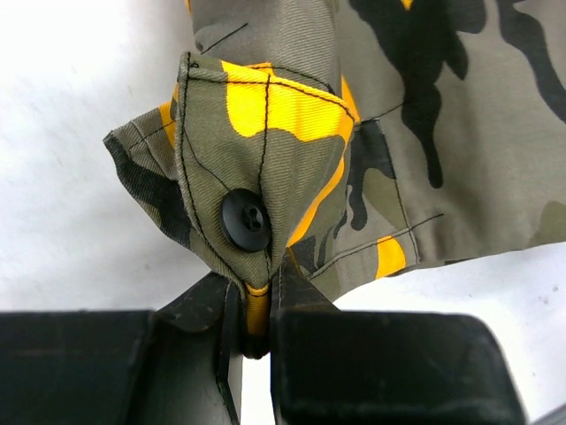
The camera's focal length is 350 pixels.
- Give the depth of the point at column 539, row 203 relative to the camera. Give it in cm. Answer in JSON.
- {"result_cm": 18.1}
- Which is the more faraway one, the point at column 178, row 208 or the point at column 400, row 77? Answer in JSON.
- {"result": "point at column 400, row 77"}
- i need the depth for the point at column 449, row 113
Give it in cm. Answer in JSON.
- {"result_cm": 20.3}
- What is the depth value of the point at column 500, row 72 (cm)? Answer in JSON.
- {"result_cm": 18.9}
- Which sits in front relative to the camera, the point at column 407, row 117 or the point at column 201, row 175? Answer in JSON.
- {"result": "point at column 201, row 175"}
